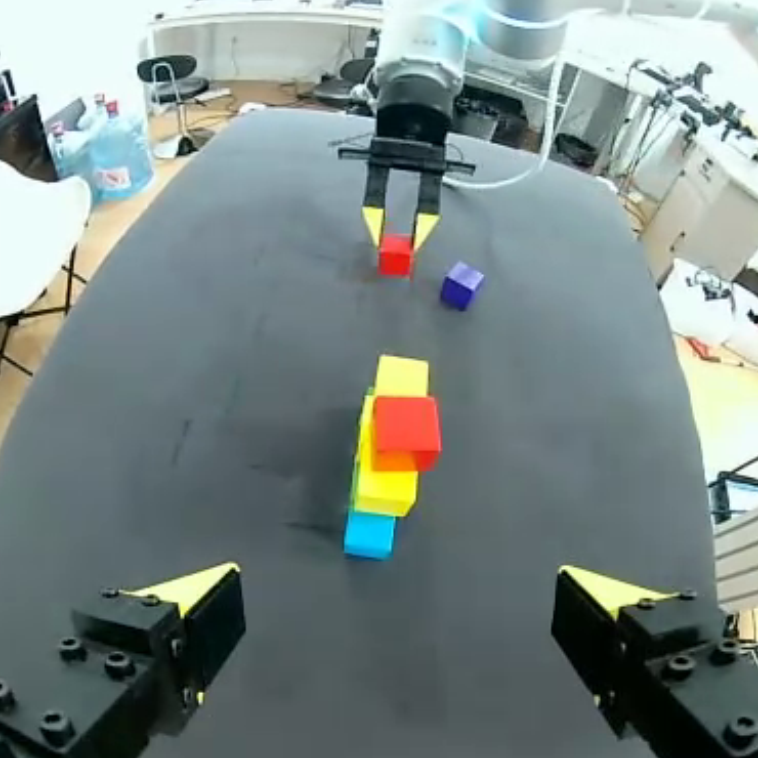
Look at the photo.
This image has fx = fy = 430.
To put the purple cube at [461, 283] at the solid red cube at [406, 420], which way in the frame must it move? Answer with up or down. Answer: Down.
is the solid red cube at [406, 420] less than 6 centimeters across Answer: Yes.
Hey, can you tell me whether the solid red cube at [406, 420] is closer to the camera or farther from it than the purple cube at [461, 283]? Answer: Closer.
